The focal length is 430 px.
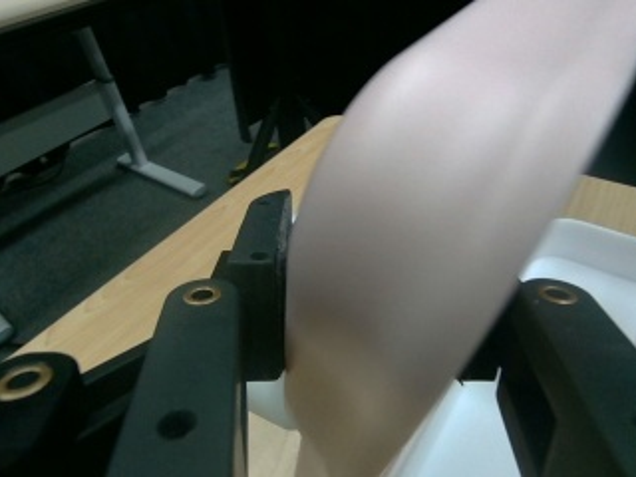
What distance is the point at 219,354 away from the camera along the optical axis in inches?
2.48

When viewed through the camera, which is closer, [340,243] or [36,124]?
[340,243]

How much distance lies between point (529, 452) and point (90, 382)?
0.071 metres

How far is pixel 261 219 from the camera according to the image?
103mm

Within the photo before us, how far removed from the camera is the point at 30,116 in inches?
59.18

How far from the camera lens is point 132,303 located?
16.33 inches

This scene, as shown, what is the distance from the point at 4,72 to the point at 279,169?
1.684 metres

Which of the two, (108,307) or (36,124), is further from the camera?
(36,124)

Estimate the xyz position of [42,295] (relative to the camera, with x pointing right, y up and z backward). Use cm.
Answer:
(-87.1, -17.9, -136.9)

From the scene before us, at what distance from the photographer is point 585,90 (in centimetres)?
6.2

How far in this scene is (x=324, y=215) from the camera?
2.81 inches

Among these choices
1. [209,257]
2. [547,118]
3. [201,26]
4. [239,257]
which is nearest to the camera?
[547,118]

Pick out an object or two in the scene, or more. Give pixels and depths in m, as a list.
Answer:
- pink lid (440,217): 0.062 m

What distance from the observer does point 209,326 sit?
69 mm

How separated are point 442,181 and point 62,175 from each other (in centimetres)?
216.3

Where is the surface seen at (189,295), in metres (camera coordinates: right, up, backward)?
(-0.023, -0.010, -0.078)

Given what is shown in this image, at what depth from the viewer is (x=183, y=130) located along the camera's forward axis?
2112mm

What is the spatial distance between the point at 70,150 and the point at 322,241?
91.96 inches
